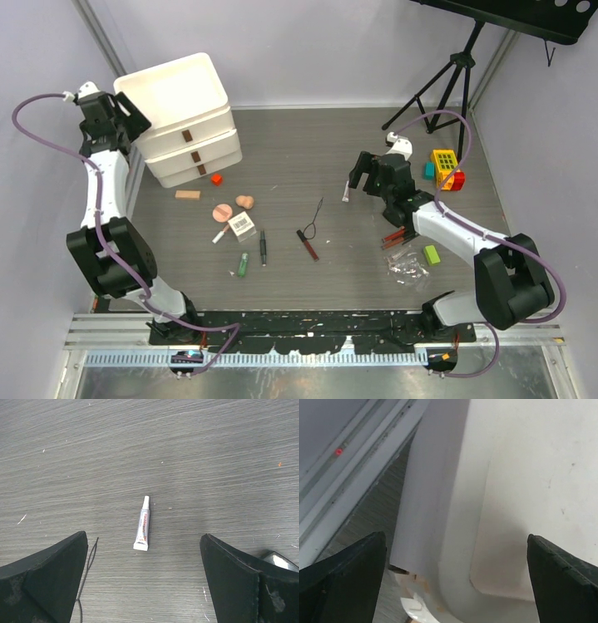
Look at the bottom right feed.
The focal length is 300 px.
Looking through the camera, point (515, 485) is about 158 mm away.
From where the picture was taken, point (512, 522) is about 155 mm away.
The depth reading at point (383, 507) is 374 mm.
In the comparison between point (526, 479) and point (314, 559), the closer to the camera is point (526, 479).
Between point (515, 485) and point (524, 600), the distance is 59 mm.
